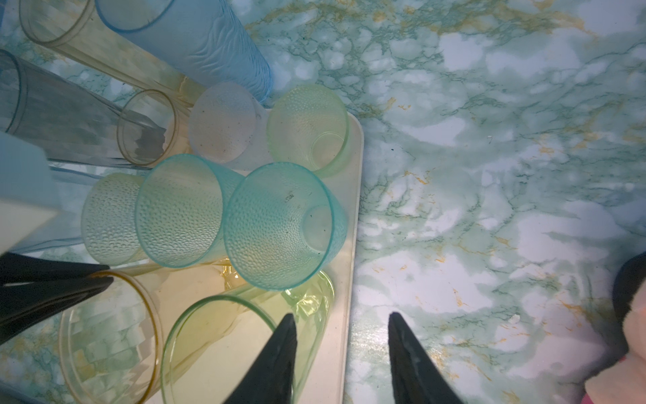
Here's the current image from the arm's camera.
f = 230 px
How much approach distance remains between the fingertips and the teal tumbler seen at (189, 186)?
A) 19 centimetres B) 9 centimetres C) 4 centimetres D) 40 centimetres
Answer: B) 9 centimetres
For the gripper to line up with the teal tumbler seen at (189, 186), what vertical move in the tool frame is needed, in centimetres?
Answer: 2 centimetres up
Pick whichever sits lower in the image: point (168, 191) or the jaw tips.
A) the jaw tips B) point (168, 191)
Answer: A) the jaw tips
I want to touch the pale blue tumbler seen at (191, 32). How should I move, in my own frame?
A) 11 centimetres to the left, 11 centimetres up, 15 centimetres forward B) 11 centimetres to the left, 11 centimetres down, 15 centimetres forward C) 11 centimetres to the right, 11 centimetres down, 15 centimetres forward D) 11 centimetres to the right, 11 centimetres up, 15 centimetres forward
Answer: A) 11 centimetres to the left, 11 centimetres up, 15 centimetres forward
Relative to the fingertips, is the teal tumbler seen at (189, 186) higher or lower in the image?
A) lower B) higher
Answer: B) higher
